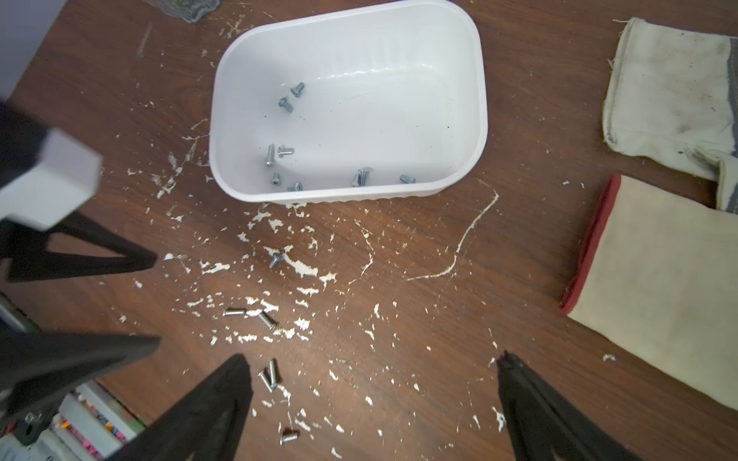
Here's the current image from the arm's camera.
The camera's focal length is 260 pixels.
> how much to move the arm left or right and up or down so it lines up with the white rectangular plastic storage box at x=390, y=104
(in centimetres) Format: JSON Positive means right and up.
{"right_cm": 1.9, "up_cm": 7.0}
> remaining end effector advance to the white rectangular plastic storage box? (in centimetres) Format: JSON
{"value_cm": 24.5}
